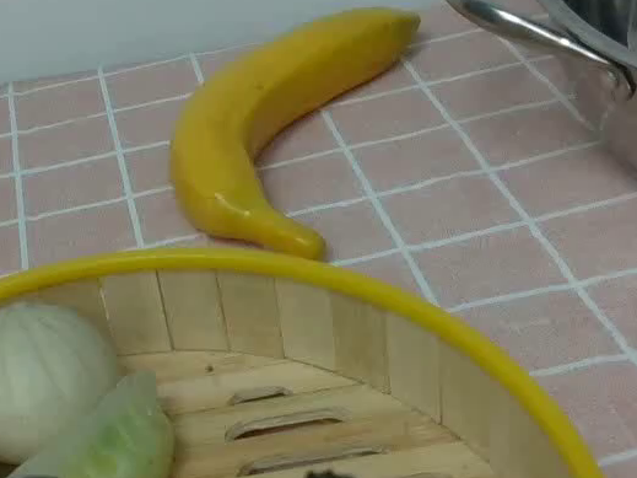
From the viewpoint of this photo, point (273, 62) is 0.47 metres away.
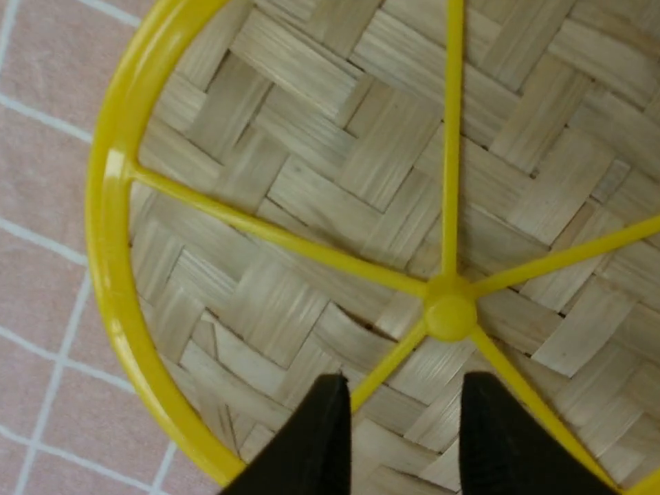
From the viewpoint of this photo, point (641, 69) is 0.15 metres away.
